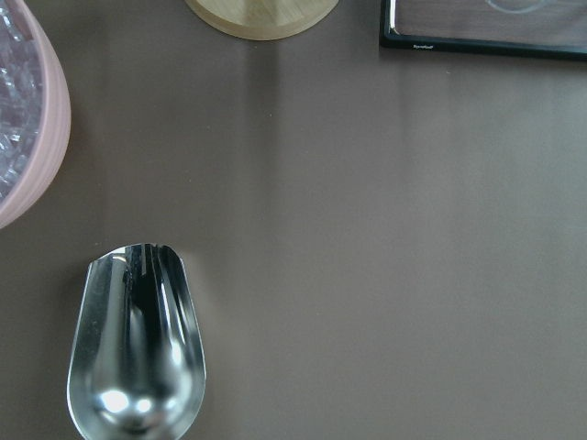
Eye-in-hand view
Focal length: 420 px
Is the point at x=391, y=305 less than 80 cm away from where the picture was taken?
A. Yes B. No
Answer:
A. Yes
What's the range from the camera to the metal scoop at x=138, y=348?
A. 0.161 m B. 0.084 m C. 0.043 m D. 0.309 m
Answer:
D. 0.309 m
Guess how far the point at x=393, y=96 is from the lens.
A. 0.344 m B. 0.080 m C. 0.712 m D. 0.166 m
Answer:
A. 0.344 m
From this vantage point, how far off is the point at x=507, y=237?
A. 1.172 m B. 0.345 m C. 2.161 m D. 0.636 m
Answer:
B. 0.345 m
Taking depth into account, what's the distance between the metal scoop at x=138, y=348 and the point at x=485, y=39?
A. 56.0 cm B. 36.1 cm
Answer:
B. 36.1 cm
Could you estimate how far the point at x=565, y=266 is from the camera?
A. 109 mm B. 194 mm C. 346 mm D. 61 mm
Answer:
C. 346 mm
